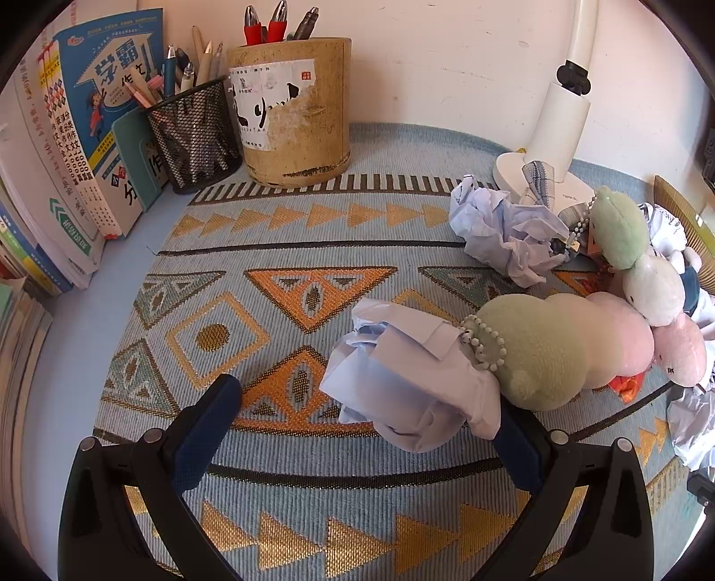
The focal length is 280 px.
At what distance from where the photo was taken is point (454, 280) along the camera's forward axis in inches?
5.76

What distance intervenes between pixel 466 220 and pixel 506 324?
3.44 inches

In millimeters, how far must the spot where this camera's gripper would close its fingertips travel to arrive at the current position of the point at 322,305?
36

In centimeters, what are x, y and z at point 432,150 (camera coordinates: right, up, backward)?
(8.0, 15.2, -24.7)

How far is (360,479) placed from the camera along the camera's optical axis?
89mm

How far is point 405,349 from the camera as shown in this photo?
0.07m

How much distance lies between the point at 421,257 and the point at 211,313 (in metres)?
0.12

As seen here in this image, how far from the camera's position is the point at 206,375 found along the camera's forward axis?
4.39 inches

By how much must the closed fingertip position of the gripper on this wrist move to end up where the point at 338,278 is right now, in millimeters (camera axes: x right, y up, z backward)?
(-8, 46, -16)

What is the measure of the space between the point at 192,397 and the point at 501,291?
0.17 meters

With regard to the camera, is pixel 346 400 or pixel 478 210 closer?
pixel 346 400

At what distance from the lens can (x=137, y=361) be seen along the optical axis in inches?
4.41

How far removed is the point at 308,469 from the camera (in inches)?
3.58

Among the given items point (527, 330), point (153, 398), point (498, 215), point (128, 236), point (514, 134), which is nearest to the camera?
point (527, 330)

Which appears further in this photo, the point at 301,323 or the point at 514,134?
the point at 514,134

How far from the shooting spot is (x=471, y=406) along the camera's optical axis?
0.06 meters

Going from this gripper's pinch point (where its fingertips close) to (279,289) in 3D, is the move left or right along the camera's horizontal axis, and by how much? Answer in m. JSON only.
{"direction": "left", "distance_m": 0.039}

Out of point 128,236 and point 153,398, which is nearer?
point 153,398

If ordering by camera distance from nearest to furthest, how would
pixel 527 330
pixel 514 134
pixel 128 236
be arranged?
pixel 527 330 < pixel 128 236 < pixel 514 134

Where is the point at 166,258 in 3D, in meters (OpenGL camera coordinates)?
(-0.129, 0.027, -0.156)

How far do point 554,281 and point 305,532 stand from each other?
0.20 metres

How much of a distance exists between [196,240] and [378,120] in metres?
0.21

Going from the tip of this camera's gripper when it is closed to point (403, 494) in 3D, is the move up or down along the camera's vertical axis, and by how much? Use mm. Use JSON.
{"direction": "down", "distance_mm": 40}

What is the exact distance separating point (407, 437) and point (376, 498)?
1.62 inches

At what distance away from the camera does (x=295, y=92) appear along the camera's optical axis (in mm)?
140

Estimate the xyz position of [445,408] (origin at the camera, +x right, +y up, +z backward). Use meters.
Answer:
(0.023, -0.028, -0.065)

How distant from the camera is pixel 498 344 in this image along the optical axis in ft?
0.24
